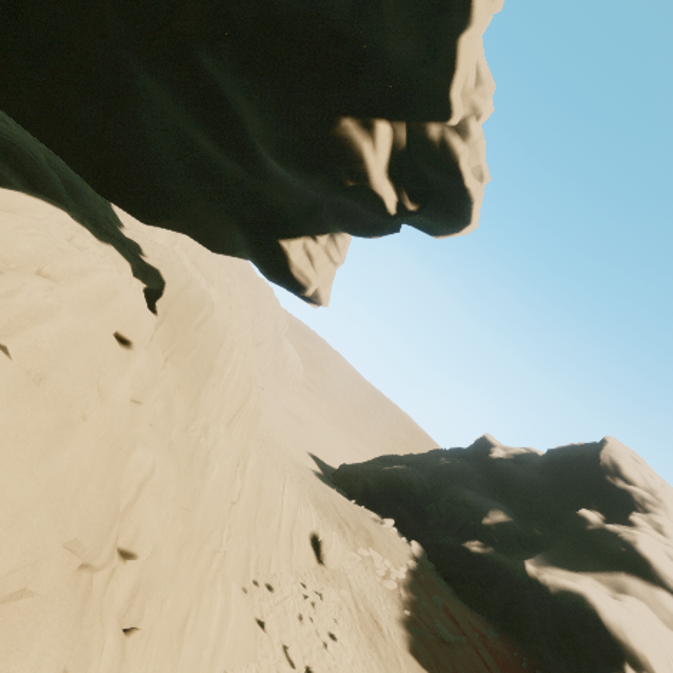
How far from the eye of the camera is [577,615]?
77.5ft

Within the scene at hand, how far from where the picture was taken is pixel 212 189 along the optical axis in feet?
36.4

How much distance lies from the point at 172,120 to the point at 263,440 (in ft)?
100

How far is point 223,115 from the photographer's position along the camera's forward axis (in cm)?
903

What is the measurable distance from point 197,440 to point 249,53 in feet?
35.4

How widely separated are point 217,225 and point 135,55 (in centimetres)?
449

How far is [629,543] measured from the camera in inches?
1204

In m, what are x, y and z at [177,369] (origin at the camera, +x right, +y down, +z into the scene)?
(-5.07, 1.03, 14.84)

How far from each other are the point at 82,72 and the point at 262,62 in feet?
12.6

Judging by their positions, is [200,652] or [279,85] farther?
[200,652]

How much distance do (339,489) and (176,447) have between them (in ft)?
92.4

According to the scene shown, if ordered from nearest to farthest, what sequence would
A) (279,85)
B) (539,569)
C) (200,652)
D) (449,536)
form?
(279,85)
(200,652)
(539,569)
(449,536)

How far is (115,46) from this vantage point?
8.52m

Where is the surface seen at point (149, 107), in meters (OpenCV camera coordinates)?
(-3.92, -4.81, 9.57)

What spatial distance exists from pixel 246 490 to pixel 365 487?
24.4 meters

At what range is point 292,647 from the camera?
15.4m

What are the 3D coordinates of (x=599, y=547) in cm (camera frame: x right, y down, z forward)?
(1830, 1467, 3173)

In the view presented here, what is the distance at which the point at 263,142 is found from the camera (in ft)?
31.2

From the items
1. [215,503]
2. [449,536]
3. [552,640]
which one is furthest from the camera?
[449,536]

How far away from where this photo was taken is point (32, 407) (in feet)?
17.4

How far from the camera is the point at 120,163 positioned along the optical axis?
1101cm

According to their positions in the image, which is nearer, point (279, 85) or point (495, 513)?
point (279, 85)

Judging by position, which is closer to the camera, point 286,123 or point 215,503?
point 286,123
